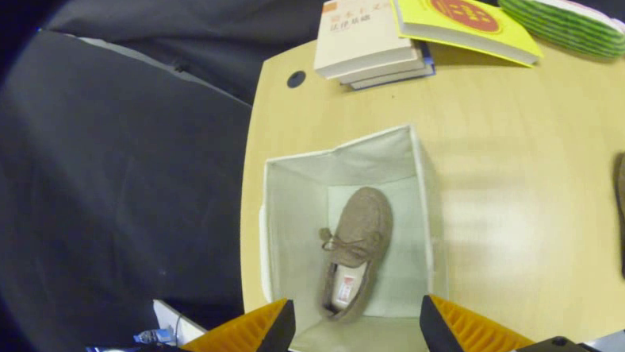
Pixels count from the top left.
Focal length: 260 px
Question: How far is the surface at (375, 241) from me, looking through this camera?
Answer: 349 millimeters

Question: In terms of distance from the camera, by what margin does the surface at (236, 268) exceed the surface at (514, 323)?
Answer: 846 millimeters

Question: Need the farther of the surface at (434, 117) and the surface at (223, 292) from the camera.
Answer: the surface at (223, 292)

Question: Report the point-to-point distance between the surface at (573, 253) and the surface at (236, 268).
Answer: 1176 millimeters

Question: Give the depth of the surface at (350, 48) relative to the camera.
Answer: 387 millimeters

